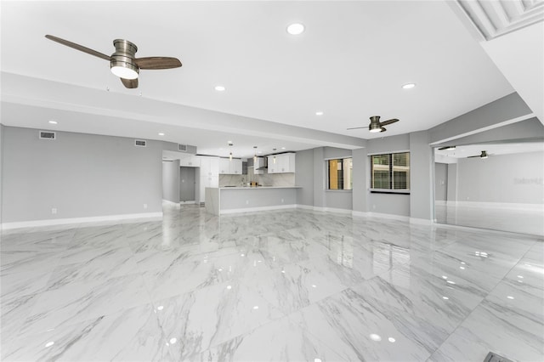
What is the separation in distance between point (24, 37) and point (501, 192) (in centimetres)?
1462

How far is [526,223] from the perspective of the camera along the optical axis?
6.17m

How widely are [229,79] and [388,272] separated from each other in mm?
3341

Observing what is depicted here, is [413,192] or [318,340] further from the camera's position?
[413,192]

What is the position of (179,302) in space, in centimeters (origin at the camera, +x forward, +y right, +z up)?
(213, -87, -115)

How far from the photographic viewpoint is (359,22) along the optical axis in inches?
79.9

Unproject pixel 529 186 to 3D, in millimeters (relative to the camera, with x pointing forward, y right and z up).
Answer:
(8992, 10323, -221)

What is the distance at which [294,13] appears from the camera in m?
1.92

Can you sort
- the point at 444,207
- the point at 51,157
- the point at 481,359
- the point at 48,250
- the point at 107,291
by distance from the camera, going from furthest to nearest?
the point at 444,207 → the point at 51,157 → the point at 48,250 → the point at 107,291 → the point at 481,359

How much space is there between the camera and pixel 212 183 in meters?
10.8

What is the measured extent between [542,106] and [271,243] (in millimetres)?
4397

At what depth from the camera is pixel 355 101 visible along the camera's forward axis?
4.01 m

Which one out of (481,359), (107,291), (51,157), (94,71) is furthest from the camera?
(51,157)

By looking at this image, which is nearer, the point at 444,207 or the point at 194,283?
the point at 194,283

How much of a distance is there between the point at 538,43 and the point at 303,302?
9.17 ft

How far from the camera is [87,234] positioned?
4.79 metres

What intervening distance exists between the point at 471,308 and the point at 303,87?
10.7 feet

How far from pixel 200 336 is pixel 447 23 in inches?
131

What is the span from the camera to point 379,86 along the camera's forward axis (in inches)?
132

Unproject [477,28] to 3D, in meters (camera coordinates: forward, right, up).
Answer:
(1.46, 1.33, 0.99)

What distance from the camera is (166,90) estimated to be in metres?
3.58

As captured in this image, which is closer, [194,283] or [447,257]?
[194,283]

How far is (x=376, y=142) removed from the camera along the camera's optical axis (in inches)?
293
